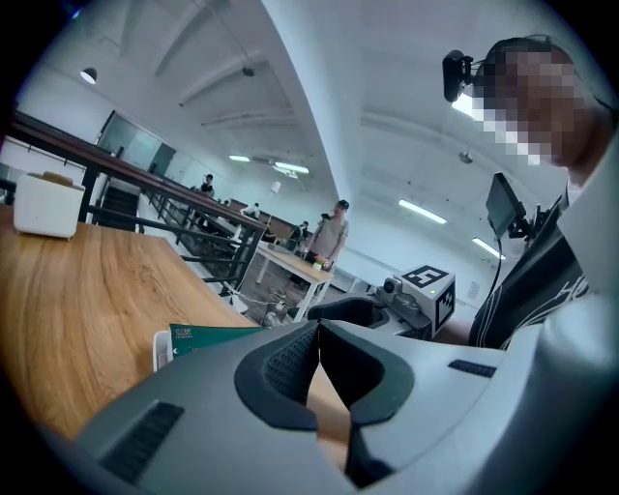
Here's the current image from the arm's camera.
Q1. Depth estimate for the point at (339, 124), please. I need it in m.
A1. 1.876m

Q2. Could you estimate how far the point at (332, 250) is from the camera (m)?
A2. 2.524m

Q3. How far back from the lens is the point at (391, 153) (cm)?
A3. 291.1cm

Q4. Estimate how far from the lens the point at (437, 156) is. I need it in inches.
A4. 88.7in

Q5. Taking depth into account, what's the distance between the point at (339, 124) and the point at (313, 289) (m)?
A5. 2.471m

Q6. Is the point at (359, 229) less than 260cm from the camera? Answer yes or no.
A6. no

